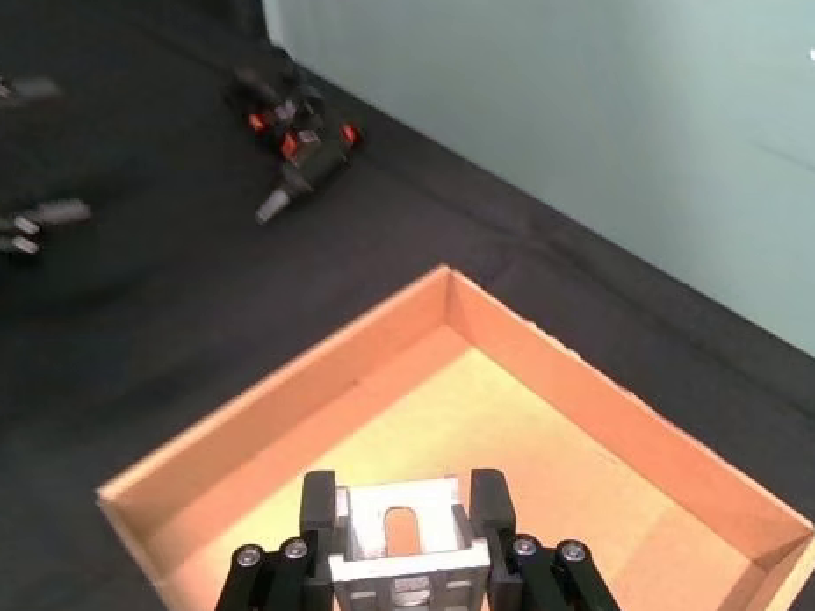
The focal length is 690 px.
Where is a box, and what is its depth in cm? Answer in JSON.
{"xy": [436, 385], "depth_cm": 36.0}
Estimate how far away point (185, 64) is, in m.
0.606
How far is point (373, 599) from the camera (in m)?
0.137
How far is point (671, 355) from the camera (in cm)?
37.3
